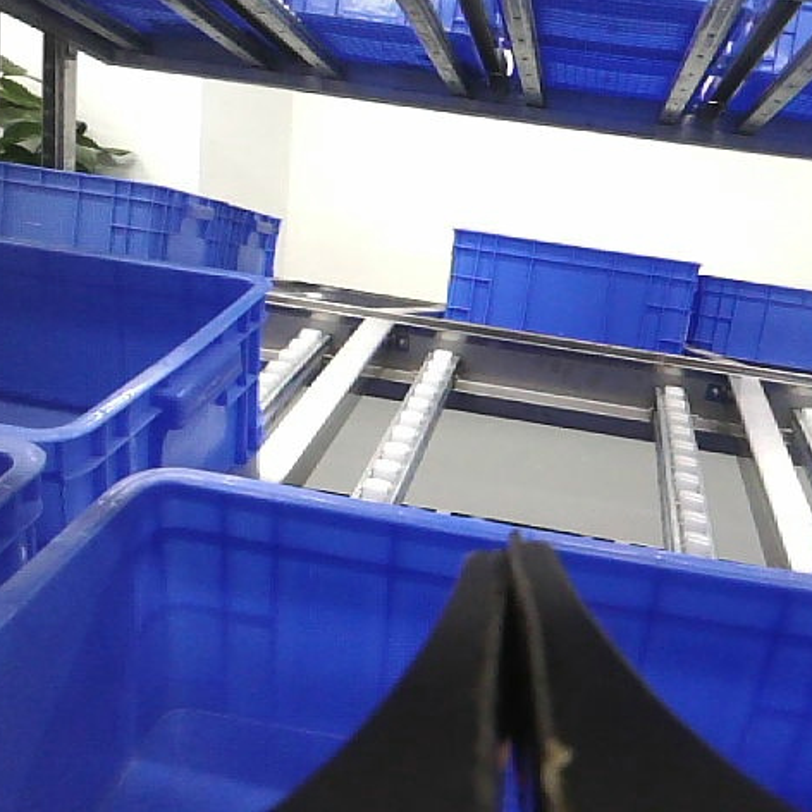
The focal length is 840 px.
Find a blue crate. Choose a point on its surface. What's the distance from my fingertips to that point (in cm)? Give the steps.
Where the fingertips would meet: pixel (515, 612), depth: about 11.7 cm
Blue crate: pixel (627, 300), depth: about 148.8 cm
Ahead = object depth - fingertip depth = 148.8 - 11.7 = 137.1 cm
Right of the fingertips: about 23.2 cm
Down from the fingertips: about -17.2 cm
Straight-line distance = sqrt(ahead^2 + right^2 + down^2) = sqrt(137.1^2 + 23.2^2 + (-17.2)^2) = 140.1 cm
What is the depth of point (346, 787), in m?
0.06
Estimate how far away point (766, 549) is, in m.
0.79
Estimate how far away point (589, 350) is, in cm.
112.9
